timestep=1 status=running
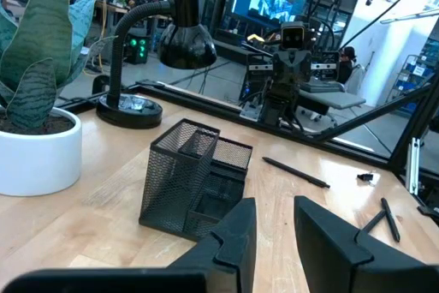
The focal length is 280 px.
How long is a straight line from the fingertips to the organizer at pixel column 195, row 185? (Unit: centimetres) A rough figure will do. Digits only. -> 19
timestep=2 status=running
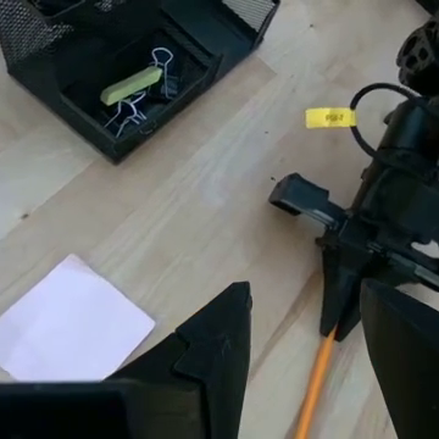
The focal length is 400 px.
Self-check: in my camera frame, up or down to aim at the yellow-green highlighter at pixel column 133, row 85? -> up
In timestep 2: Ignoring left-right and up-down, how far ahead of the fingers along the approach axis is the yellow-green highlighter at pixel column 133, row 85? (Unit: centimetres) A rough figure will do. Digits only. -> 22
